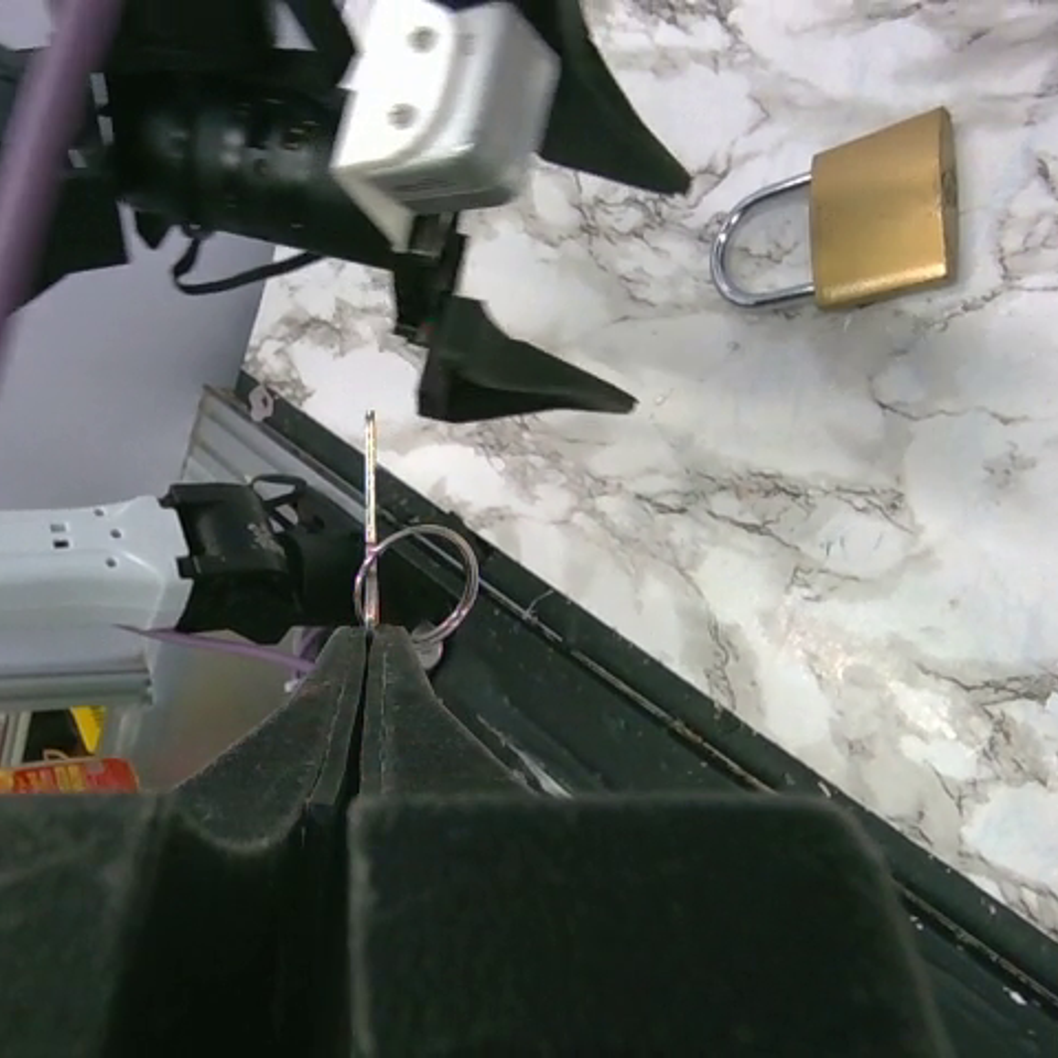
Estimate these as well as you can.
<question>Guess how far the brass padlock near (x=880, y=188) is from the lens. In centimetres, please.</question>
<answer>Estimated at 33.6 centimetres.</answer>
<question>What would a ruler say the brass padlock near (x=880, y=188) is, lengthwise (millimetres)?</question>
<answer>104 millimetres or so.</answer>
